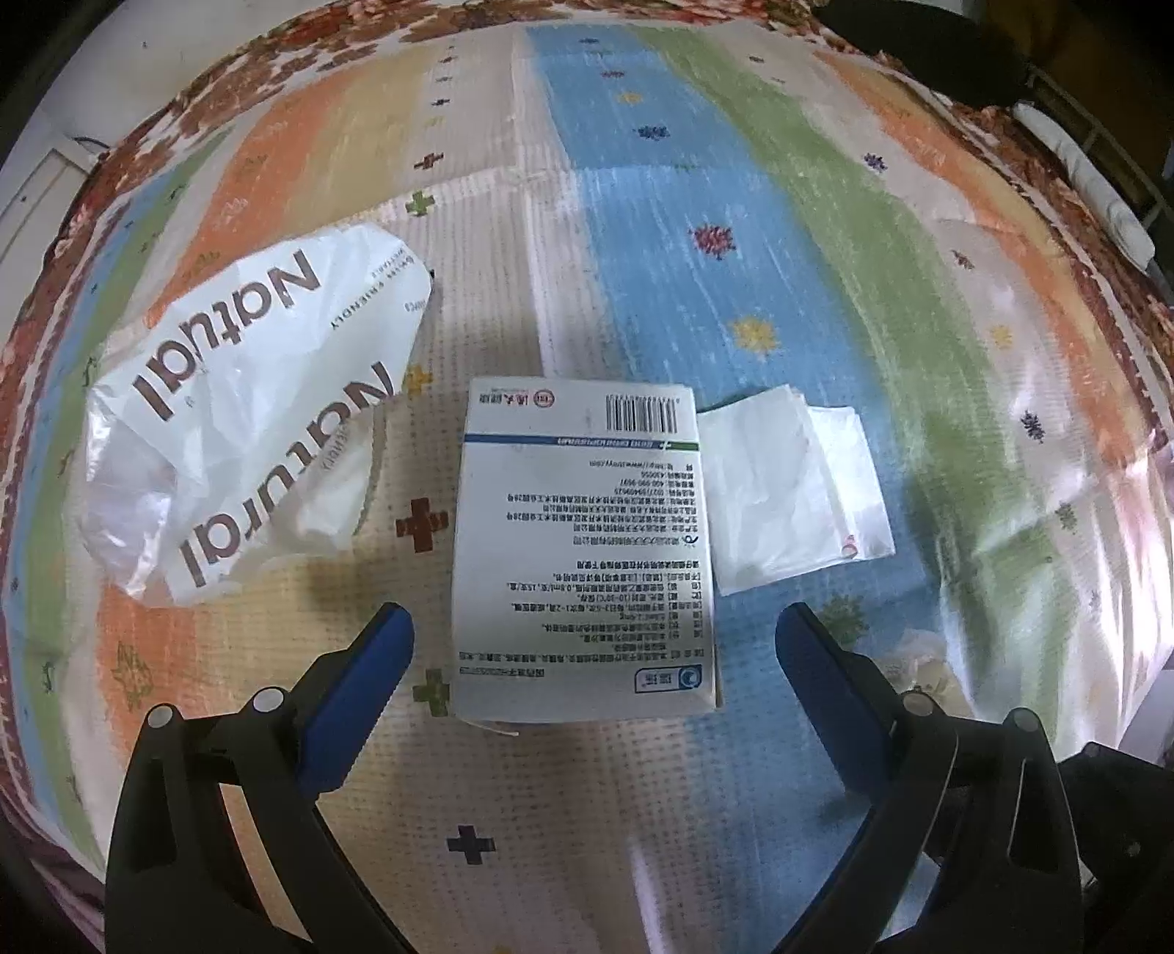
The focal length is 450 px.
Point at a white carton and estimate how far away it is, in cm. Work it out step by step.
Location: (580, 568)
Endpoints: (455, 550), (708, 550)
Size in pixels = 708 - 455 = 253 px
True size ≈ 6.9 cm
Depth = focal length × true size / size in pixels = 450 × 6.9 / 253 = 12.3 cm
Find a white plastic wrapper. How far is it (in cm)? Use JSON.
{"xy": [230, 435], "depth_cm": 9.8}
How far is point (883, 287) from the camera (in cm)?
18.9
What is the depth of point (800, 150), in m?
0.227
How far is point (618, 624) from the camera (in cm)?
11.3
